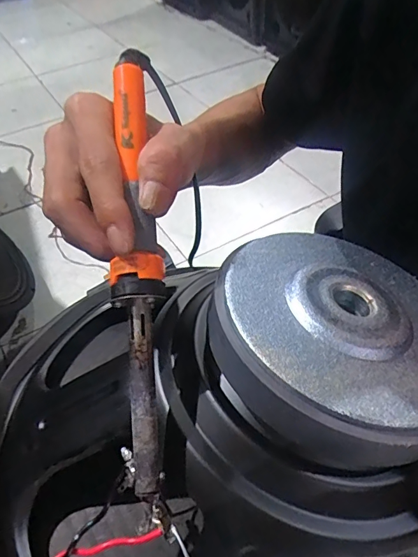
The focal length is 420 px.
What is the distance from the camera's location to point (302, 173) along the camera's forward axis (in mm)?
978

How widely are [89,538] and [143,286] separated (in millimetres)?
148

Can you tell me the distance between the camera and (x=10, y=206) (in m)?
1.081

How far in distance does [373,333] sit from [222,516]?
107 millimetres

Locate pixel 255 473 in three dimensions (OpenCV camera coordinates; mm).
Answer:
(21, 88, 191)

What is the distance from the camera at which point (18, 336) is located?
2.610ft

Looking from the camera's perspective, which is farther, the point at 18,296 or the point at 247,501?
the point at 18,296

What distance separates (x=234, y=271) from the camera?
0.719 ft

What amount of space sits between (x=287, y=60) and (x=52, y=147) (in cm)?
24.6

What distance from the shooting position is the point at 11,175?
1.171 metres

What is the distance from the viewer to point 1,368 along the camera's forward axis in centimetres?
74.9

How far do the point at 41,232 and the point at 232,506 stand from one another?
36.68 inches

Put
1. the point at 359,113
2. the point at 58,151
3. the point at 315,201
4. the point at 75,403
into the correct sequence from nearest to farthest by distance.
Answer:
the point at 58,151 → the point at 75,403 → the point at 359,113 → the point at 315,201

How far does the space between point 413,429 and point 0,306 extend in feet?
2.155

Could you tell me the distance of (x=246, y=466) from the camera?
192 millimetres

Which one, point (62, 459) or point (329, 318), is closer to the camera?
point (329, 318)

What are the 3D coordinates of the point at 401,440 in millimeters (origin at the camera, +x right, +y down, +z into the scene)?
(77, 65, 170)

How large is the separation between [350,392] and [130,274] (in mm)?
107

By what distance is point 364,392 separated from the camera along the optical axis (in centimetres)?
17.9

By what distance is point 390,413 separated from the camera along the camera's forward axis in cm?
17.3

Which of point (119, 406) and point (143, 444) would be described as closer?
point (143, 444)

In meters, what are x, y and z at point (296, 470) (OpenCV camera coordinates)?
(0.039, 0.086, 0.189)

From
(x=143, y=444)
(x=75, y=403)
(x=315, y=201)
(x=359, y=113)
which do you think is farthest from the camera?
(x=315, y=201)
